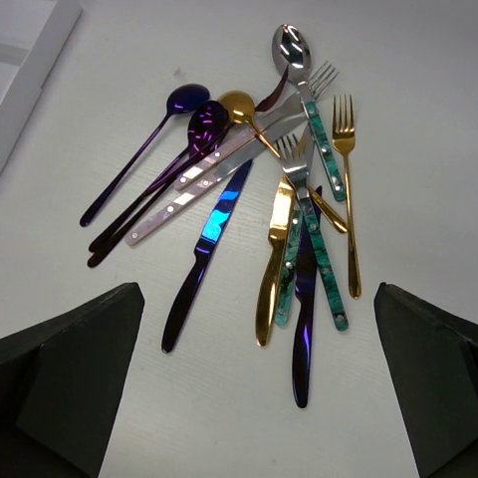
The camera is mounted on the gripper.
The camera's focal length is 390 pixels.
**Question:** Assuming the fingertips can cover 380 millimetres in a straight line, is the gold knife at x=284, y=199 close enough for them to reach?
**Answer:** yes

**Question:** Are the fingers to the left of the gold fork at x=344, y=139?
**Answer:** yes

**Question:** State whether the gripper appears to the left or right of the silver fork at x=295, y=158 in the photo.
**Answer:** left

